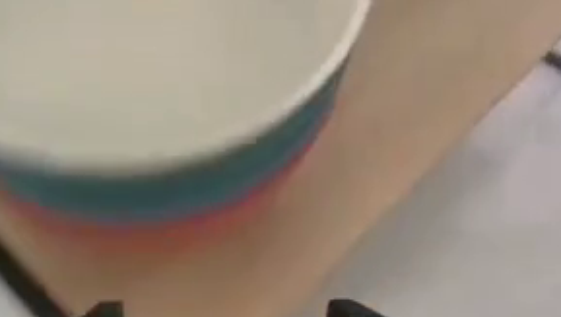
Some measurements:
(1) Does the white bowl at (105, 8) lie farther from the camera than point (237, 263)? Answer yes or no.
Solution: no
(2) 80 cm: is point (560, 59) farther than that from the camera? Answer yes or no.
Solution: no
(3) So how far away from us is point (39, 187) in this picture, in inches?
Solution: 7.0 in
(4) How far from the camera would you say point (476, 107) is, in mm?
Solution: 329 mm
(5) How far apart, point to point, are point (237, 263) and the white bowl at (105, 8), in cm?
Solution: 12.2 cm
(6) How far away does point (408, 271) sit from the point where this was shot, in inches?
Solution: 17.6 in
